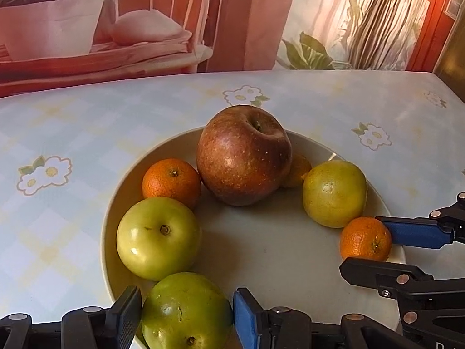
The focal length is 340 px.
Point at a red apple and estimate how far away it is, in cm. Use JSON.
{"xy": [243, 154], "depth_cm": 19.4}
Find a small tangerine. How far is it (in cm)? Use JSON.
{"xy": [366, 238], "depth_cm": 18.7}
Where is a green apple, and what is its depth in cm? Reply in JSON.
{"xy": [185, 317], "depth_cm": 13.7}
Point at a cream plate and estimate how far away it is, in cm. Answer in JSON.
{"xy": [273, 252], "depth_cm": 21.6}
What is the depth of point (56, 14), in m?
0.33
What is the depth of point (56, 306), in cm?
19.1
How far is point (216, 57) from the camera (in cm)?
45.2
